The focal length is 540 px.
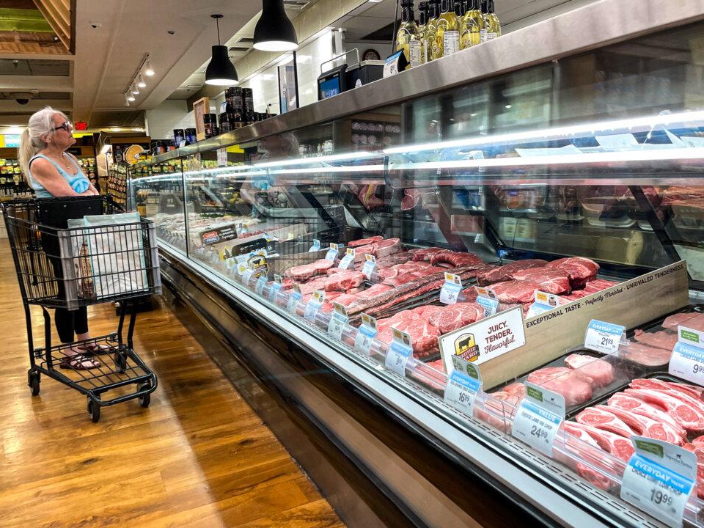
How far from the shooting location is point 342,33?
25.3ft

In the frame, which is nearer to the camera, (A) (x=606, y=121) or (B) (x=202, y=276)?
(A) (x=606, y=121)

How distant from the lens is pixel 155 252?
3.17 meters

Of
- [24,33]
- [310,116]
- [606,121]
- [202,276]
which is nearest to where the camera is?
[606,121]

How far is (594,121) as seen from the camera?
1213 mm

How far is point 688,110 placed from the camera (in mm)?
1044

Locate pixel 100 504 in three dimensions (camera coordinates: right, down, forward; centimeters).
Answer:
(-102, 97, 220)

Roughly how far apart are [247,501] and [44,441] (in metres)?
1.28

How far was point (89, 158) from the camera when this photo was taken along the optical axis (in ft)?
79.4

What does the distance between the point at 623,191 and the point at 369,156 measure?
102cm

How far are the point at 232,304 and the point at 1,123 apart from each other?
20.8 m

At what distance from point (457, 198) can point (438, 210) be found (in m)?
0.18

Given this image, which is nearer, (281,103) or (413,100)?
(413,100)

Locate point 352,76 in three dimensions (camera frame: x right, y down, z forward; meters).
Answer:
(0.00, -0.76, 2.19)

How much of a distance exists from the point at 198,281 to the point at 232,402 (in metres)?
1.09

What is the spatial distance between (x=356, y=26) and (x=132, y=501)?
702 cm

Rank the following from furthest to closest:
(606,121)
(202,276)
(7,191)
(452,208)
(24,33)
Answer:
(7,191) → (24,33) → (202,276) → (452,208) → (606,121)

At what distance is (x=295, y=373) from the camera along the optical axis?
2247mm

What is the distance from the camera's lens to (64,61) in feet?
35.9

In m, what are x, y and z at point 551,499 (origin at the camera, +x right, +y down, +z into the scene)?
(0.39, 0.46, 1.04)

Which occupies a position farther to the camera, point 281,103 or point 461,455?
point 281,103

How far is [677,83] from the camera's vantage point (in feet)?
3.35

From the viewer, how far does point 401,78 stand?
160 centimetres
